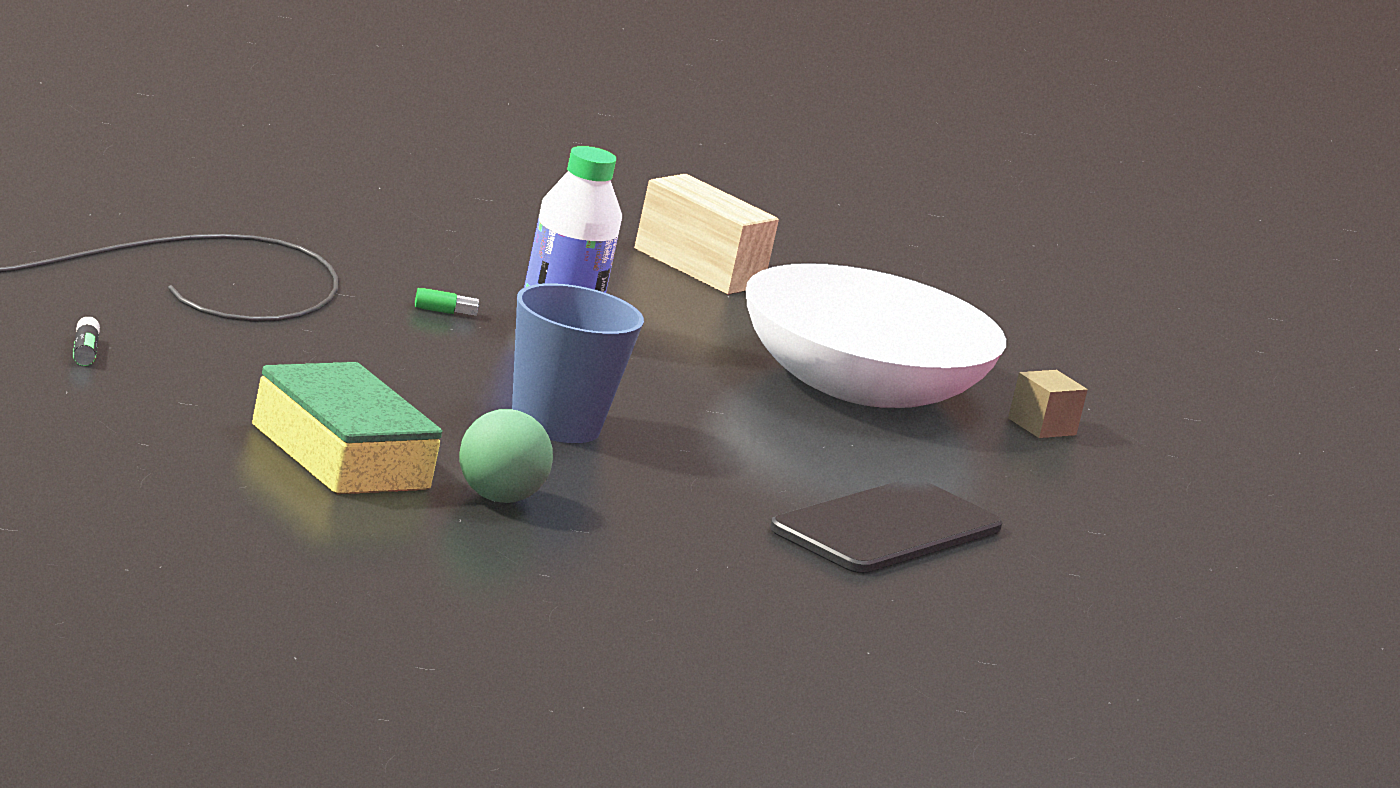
the phone at (x=886, y=525) z distance from camera: 345 cm.
the block at (x=705, y=232) z distance from camera: 382 cm.
the spot at pixel (x=1037, y=386) z distance from camera: 367 cm.
the battery at (x=86, y=341) z distance from camera: 344 cm.
the sponge at (x=347, y=427) z distance from camera: 333 cm.
